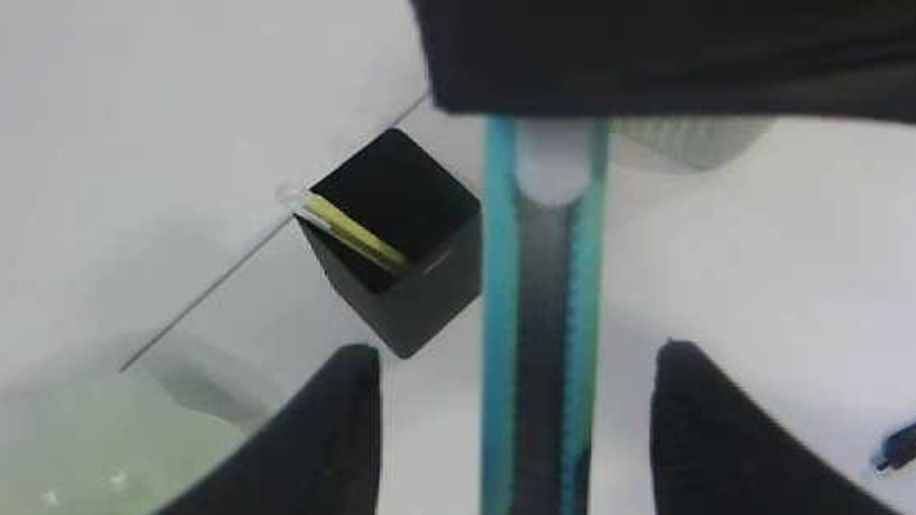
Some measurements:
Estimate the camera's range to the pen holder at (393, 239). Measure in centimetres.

52.6 cm

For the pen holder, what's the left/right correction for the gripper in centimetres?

left by 7.5 cm

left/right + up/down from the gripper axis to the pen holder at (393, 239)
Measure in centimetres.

left by 7.5 cm / down by 14.7 cm

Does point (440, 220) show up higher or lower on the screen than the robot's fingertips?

higher

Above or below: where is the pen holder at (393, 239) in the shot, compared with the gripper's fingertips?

above

